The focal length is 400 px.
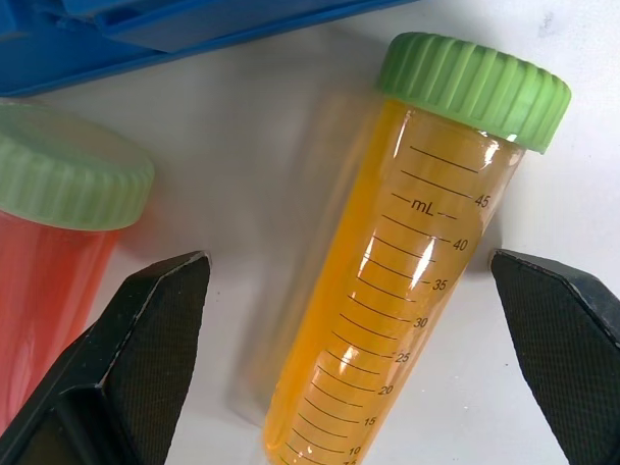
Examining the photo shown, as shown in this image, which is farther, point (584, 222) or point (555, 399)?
point (584, 222)

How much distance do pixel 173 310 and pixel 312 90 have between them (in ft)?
0.19

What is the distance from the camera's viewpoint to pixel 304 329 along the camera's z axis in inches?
3.87

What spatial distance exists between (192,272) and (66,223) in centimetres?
2.7

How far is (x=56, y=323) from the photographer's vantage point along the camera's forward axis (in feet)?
0.31

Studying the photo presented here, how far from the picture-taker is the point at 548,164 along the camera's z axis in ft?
0.31

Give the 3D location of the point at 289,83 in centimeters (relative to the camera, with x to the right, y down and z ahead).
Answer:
(-0.5, -3.5, 9.5)

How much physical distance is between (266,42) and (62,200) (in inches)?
2.15

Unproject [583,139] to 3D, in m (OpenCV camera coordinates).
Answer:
(0.064, -0.022, 0.092)

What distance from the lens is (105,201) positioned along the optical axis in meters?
0.08

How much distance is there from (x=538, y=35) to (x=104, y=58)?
94 mm

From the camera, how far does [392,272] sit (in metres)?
0.09

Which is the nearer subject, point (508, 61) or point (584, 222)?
point (508, 61)

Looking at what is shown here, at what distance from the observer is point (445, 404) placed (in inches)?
4.39

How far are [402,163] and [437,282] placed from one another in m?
0.03

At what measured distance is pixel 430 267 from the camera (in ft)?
0.27

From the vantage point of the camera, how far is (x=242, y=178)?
0.10m

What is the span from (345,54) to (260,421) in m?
0.11

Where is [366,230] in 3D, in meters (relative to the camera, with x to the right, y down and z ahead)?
(0.012, 0.000, 0.086)

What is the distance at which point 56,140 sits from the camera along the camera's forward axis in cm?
8.1

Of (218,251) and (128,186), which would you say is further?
(218,251)
